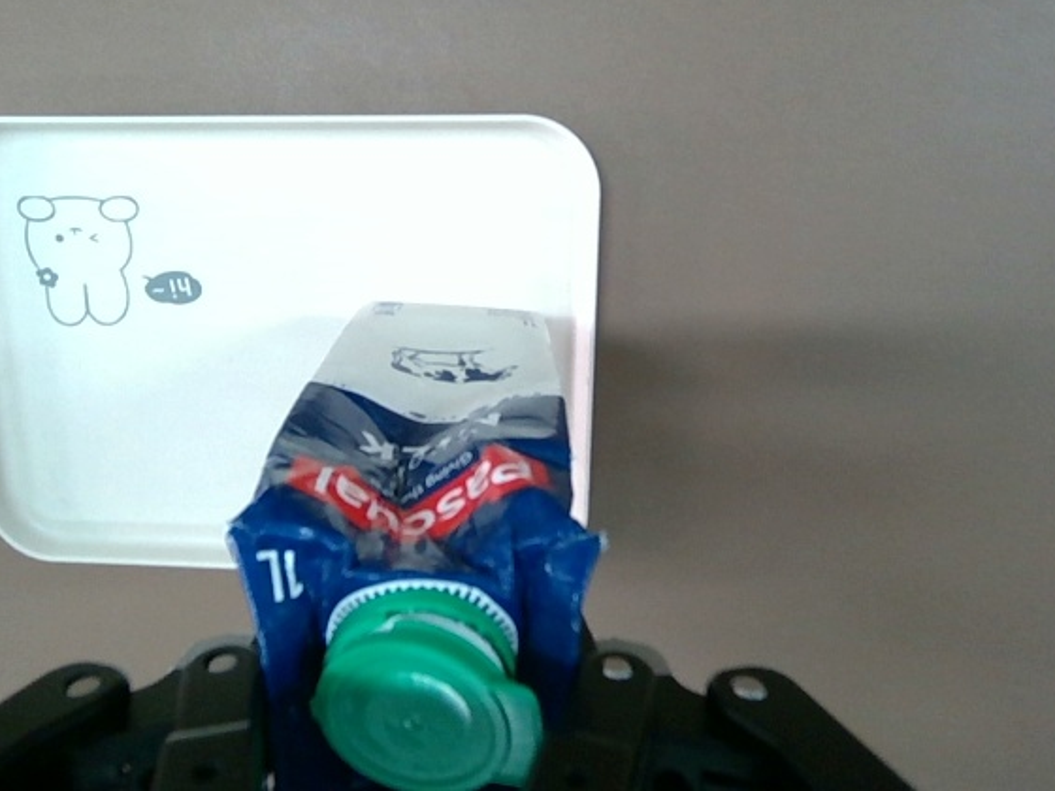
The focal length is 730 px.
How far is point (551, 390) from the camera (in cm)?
20.8
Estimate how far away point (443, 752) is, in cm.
11.4
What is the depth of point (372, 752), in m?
0.116
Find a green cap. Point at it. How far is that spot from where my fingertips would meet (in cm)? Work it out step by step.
Where the fingertips would meet: at (436, 607), depth ~ 16.4 cm
Green cap: at (419, 705), depth ~ 11.2 cm
Forward = object depth - fingertip depth = 11.2 - 16.4 = -5.2 cm
Right of the fingertips ~ 0.1 cm
Down from the fingertips ~ -0.3 cm
Distance = sqrt(forward**2 + right**2 + down**2) = sqrt((-5.2)**2 + 0.1**2 + (-0.3)**2) = 5.2 cm
